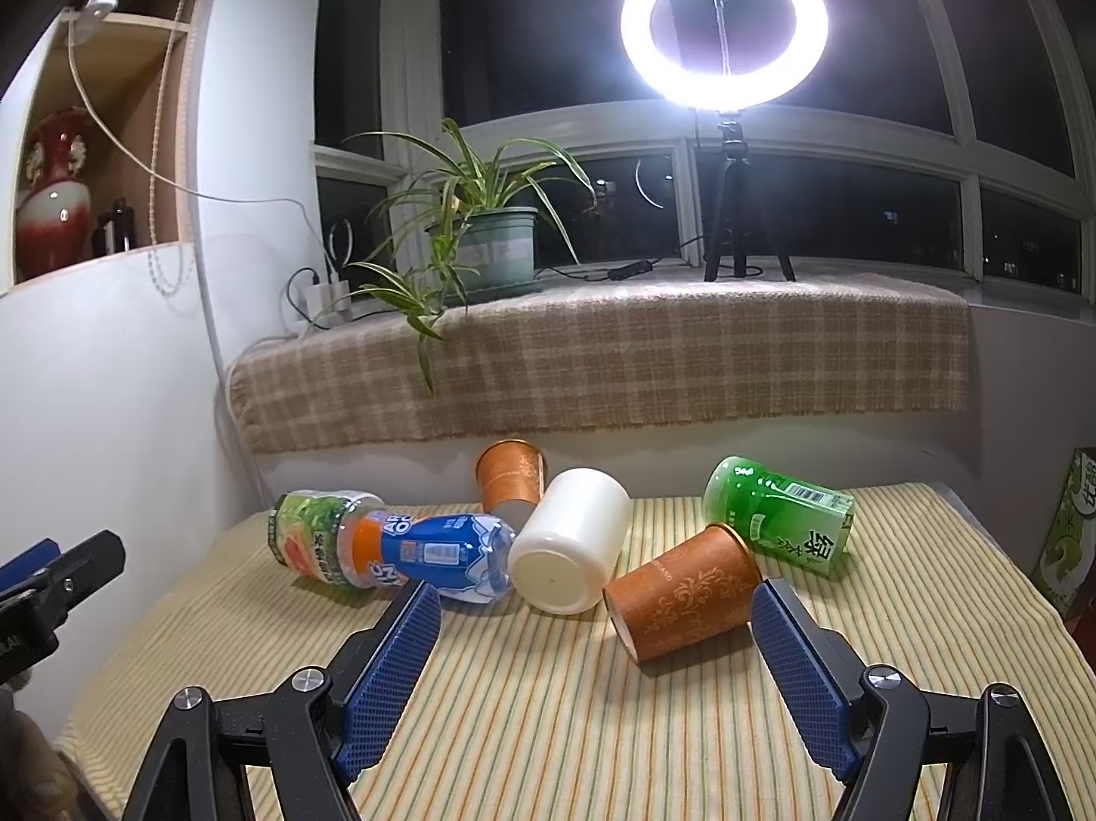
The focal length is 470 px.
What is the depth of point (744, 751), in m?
0.206
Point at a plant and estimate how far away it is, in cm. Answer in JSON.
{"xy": [484, 237], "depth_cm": 52.3}
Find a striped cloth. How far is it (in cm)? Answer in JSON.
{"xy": [605, 772], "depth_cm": 20.6}
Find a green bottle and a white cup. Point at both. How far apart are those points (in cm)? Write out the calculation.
Green bottle: pixel (780, 513), depth ≈ 33.2 cm
White cup: pixel (571, 550), depth ≈ 29.6 cm
Offset across the image ≈ 15.6 cm
Depth offset = 33.2 − 29.6 = 3.6 cm
Total distance = √(offset across the image² + depth offset²) = √(15.6² + 3.6²) = 16.0 cm
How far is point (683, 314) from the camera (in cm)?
42.5
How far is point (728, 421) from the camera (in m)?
0.468
